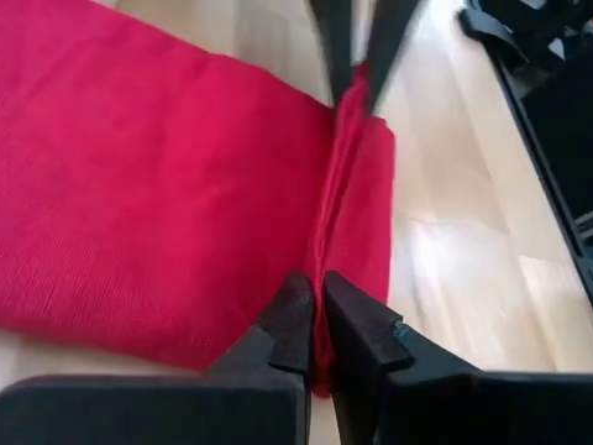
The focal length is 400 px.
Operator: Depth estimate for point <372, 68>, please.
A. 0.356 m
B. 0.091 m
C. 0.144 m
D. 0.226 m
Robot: C.
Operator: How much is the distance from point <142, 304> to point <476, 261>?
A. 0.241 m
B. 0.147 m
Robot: B.
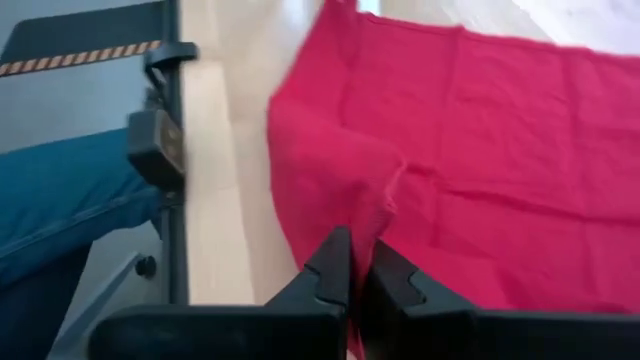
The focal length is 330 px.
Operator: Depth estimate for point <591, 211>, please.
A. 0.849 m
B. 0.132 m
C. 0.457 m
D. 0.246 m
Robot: D.
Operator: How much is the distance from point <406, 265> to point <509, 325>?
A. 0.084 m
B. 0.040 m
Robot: B.
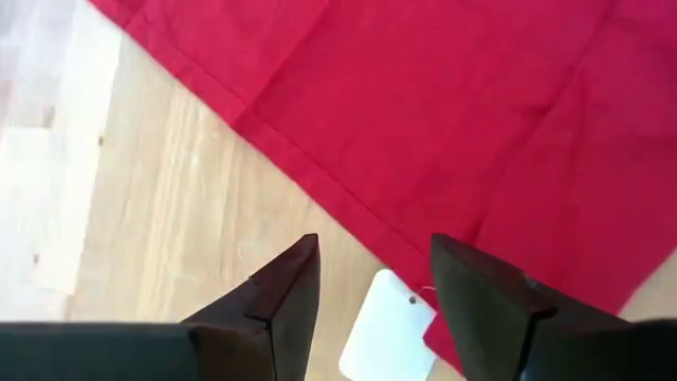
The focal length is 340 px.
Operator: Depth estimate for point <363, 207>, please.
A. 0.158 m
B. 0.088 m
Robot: A.
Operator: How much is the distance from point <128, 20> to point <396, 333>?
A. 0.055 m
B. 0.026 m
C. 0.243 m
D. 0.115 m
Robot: C.
